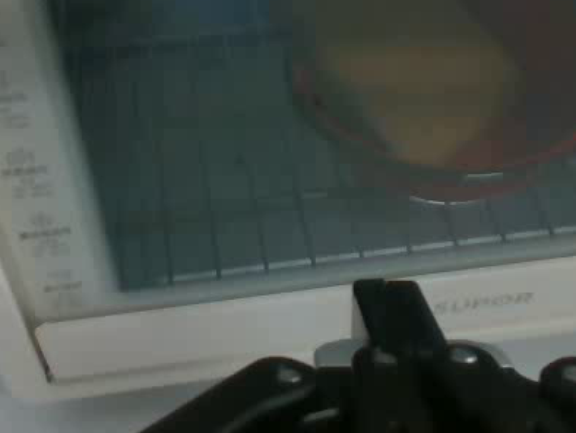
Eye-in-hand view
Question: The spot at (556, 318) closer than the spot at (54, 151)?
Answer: no

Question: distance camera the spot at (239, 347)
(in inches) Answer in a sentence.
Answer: From where the picture was taken, the spot at (239, 347) is about 15.7 in away.

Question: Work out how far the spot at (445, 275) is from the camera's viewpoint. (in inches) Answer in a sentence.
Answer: The estimated depth of the spot at (445, 275) from the camera is 15.2 in.

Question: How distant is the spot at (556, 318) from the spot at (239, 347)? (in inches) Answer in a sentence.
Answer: The distance of the spot at (239, 347) from the spot at (556, 318) is about 5.8 in.

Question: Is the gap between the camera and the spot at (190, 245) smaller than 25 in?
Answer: yes

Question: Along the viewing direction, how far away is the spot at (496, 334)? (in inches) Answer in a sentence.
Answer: The image puts the spot at (496, 334) at a depth of 16.6 in.

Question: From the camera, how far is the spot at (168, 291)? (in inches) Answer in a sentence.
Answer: In this image, the depth of the spot at (168, 291) is roughly 14.6 in.

